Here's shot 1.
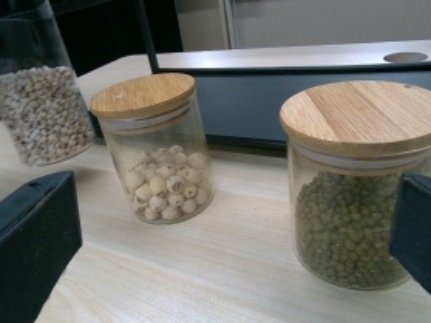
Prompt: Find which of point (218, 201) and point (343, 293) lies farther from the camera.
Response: Point (218, 201).

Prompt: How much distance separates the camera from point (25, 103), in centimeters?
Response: 25.6 centimetres.

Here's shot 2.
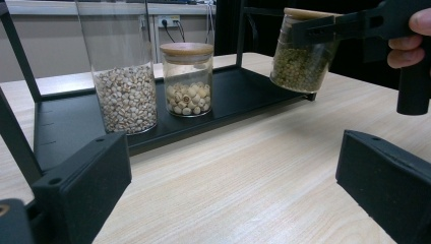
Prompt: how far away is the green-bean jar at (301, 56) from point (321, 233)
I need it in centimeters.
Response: 18.5 centimetres.

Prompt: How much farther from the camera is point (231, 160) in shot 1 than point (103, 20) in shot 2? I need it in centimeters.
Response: 10.5 centimetres.

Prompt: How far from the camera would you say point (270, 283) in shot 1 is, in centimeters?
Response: 18.3 centimetres.

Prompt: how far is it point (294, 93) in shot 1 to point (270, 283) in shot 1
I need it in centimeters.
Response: 27.2 centimetres.

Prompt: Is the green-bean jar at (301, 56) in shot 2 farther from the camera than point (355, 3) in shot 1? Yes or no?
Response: No.

